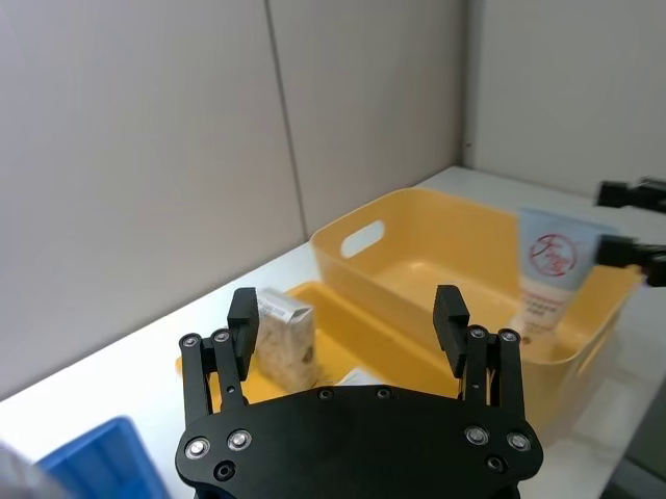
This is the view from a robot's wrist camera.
Q1. What's the 3D distance the point at (404, 251) to the point at (352, 290)?
A1. approx. 198 millimetres

Q2. Depth to the point at (408, 377), please.
A2. approx. 372 millimetres

Q3. Distance of the point at (413, 326) from the lens?
A3. approx. 355 millimetres

